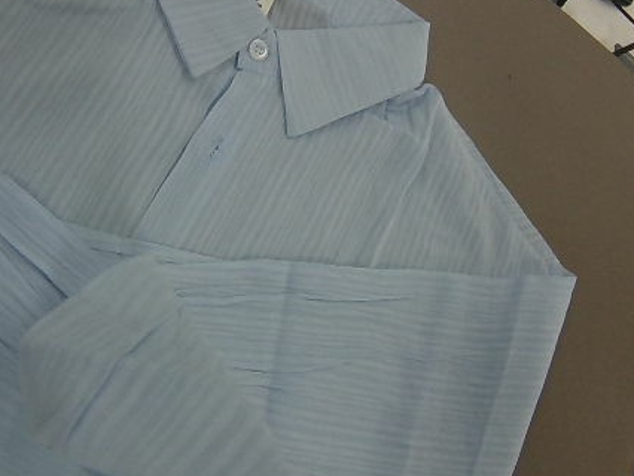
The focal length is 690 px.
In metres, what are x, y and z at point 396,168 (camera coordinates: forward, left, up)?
(0.427, -0.048, 0.042)

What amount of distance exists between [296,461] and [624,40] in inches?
21.81

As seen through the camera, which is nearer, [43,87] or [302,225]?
[43,87]

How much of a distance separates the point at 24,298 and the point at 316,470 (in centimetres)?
17.6

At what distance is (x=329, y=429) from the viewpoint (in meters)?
0.385

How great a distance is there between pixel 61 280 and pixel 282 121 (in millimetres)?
151

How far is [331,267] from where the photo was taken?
1.298 feet

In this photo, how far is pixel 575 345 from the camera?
1.597 feet

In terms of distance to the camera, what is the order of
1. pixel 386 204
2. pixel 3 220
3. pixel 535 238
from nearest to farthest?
pixel 3 220 → pixel 386 204 → pixel 535 238

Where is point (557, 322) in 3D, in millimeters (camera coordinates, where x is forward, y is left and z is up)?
(454, -150, -52)

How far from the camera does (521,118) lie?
1.597ft

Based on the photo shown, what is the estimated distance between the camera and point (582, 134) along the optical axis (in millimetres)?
514

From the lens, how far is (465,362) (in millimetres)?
438

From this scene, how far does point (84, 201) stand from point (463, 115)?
25.5cm

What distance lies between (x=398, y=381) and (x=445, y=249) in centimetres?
8.8

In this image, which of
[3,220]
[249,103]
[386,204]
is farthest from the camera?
[386,204]

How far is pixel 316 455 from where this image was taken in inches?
14.87

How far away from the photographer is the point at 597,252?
19.96 inches

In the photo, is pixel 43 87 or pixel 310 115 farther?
pixel 310 115

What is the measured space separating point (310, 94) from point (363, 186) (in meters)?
0.063

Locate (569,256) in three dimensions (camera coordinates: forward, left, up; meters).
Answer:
(0.494, -0.173, -0.012)

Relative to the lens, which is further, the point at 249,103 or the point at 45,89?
the point at 249,103

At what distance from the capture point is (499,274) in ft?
1.504
